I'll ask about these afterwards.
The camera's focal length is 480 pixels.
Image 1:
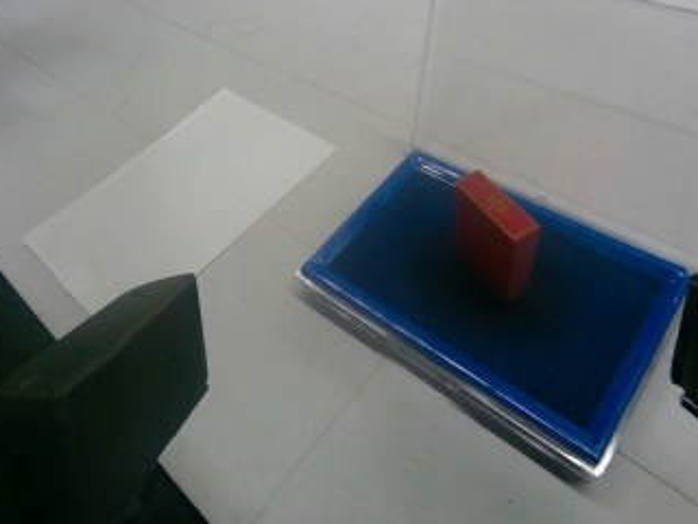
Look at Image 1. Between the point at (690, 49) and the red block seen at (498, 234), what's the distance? The distance is about 21.1 centimeters.
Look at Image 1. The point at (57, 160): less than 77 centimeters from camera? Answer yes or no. Yes.
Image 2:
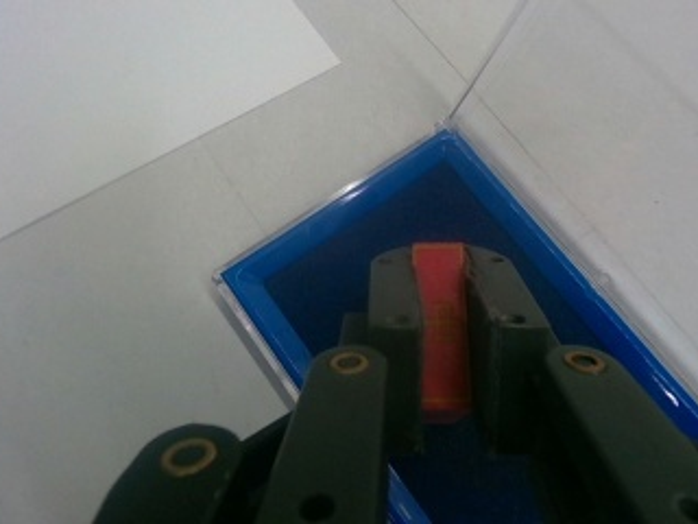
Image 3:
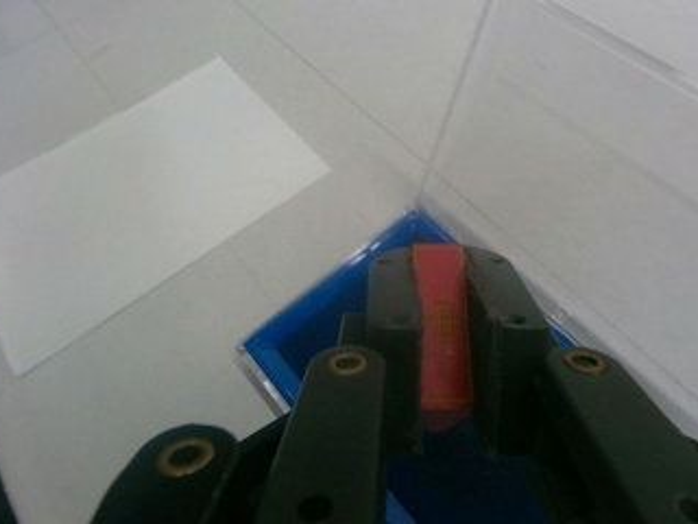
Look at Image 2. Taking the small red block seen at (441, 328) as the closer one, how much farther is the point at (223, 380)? The point at (223, 380) is farther by 4.8 centimeters.
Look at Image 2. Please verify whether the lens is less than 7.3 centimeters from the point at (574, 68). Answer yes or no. No.
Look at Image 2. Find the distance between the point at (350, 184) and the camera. Around 15.8 centimeters.
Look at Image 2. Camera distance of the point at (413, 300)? That's 8.5 centimeters.
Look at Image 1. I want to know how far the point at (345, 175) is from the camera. About 25.4 centimeters from the camera.
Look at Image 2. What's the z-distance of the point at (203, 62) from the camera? About 17.5 centimeters.
